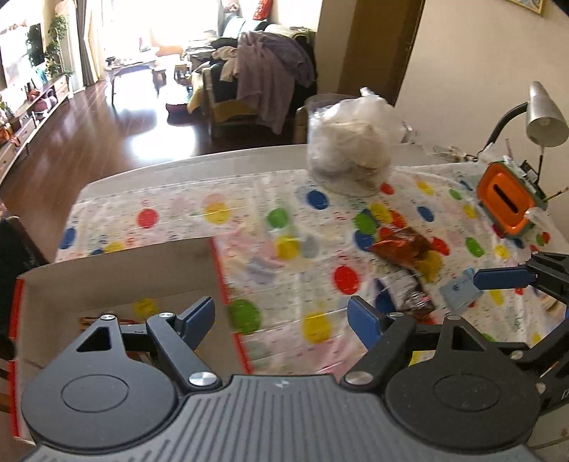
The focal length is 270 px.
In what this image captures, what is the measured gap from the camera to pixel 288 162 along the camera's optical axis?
579 millimetres

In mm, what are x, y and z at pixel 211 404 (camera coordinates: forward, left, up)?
(49, 15, -37)

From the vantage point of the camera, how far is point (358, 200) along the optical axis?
0.521 metres

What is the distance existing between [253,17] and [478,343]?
3.425 metres

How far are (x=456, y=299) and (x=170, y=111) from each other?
2.562m

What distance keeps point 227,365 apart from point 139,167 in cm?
185.6

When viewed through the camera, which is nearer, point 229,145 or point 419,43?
point 419,43

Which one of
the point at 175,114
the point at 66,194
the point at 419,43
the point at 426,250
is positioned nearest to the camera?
the point at 426,250

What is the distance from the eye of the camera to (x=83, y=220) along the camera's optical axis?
0.411 metres

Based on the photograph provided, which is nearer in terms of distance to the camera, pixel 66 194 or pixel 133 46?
pixel 66 194

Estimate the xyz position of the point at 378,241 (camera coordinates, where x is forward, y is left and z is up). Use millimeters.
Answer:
(435, -167, -8)

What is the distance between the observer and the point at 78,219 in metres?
0.411

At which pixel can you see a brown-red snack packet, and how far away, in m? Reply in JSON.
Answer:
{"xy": [402, 245], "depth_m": 0.394}

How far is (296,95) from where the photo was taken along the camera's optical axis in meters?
1.800

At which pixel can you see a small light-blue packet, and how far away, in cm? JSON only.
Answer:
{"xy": [459, 293], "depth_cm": 38.0}

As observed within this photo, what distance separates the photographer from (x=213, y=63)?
160.0 cm

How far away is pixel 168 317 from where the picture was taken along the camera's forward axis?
0.098 meters

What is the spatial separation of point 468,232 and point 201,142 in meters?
1.967

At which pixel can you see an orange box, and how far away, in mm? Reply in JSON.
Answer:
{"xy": [507, 197], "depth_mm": 485}

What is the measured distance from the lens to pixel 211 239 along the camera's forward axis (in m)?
0.288

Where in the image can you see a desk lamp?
(544,117)

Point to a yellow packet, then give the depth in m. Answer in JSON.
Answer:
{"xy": [432, 265], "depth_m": 0.407}
